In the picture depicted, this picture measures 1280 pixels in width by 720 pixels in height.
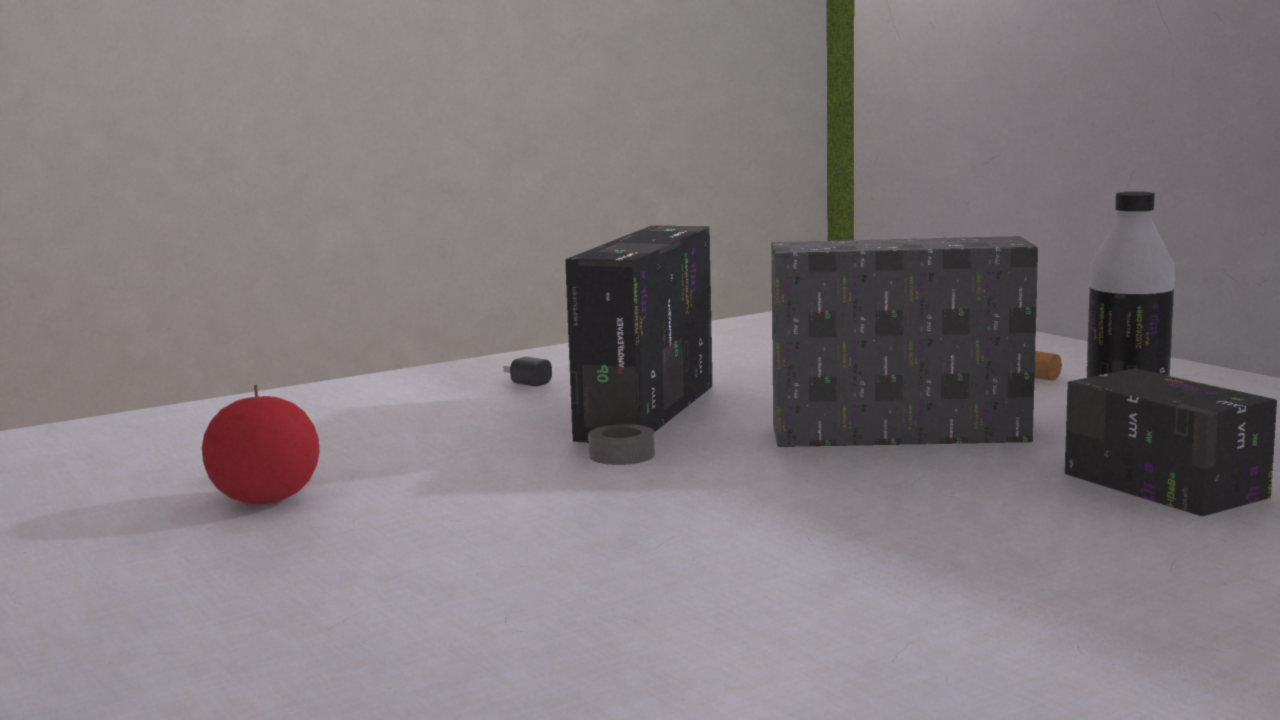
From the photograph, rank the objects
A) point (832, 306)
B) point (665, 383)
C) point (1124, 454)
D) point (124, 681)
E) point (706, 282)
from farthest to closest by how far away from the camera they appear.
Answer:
1. point (706, 282)
2. point (665, 383)
3. point (832, 306)
4. point (1124, 454)
5. point (124, 681)

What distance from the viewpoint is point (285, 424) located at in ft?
3.519

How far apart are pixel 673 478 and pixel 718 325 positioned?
0.602 m

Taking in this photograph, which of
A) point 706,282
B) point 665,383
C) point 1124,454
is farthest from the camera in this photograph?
point 706,282

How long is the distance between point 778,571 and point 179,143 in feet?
9.229

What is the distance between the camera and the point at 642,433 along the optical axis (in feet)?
3.899

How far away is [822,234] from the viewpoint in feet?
15.583

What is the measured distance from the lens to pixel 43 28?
3205mm

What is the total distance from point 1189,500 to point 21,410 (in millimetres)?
2865

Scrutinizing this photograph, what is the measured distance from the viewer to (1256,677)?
761 mm

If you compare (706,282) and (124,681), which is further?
(706,282)

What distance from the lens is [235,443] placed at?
1060mm

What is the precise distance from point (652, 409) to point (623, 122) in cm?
302.9

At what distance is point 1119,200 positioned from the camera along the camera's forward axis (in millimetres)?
1209

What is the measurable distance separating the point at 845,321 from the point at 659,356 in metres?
0.169

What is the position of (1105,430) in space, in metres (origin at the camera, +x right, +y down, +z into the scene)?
(0.333, 0.050, 1.071)

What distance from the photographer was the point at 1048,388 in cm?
137.4

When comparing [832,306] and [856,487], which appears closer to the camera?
[856,487]

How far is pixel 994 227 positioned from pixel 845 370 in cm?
54.5

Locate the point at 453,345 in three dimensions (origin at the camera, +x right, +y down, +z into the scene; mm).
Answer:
(-493, -38, 3961)

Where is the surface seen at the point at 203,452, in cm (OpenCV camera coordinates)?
(-31.4, 6.7, 107.9)

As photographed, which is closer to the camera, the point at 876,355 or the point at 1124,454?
the point at 1124,454

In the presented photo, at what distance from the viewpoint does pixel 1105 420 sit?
1070mm
